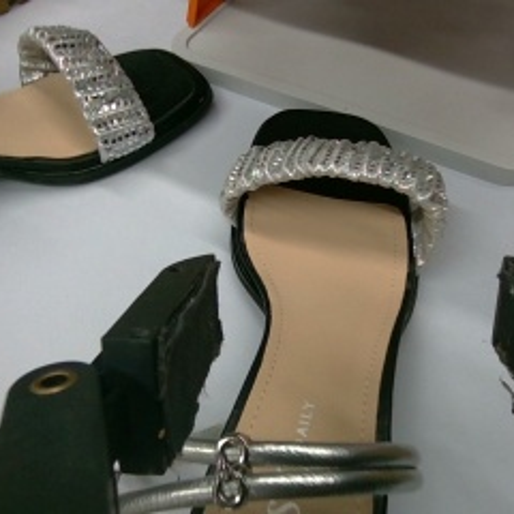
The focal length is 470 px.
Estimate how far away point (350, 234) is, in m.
0.209
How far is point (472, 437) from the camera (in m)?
0.176
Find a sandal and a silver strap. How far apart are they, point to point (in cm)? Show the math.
Sandal: pixel (18, 133), depth ≈ 24.7 cm
Silver strap: pixel (61, 48), depth ≈ 23.7 cm
Gap across the image ≈ 5.0 cm
Depth gap = 24.7 − 23.7 = 1.0 cm
Straight-line distance = √(gap across the image² + depth gap²) = √(5.0² + 1.0²) = 5.1 cm
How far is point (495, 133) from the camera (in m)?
0.247
